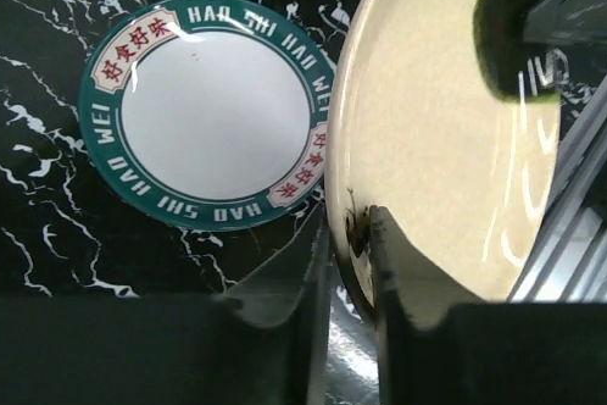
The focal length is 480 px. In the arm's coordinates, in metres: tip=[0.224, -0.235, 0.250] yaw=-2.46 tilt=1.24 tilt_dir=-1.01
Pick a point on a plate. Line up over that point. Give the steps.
Plate: pixel (204, 105)
Where the gripper would land: (355, 214)
Offset right in the picture: about -0.055 m
Offset up in the picture: about 0.134 m
Picture right, in the arm's axes = (cos(yaw), sin(yaw)) = (cos(-2.46), sin(-2.46)) = (-0.777, -0.630)
Picture up, in the arm's axes = (-sin(yaw), cos(yaw)) = (0.630, -0.777)
Move = offset right * picture right + offset up * picture up = -0.055 * (-0.777, -0.630) + 0.134 * (0.630, -0.777) = (0.127, -0.069) m
Goal = tip + move = (0.224, -0.235) + (0.127, -0.069) = (0.351, -0.304) m
Distance to move = sqrt(0.127^2 + (-0.069)^2) = 0.145 m
Lined up before the move (within 0.02 m)? 0.145 >= 0.02, so no
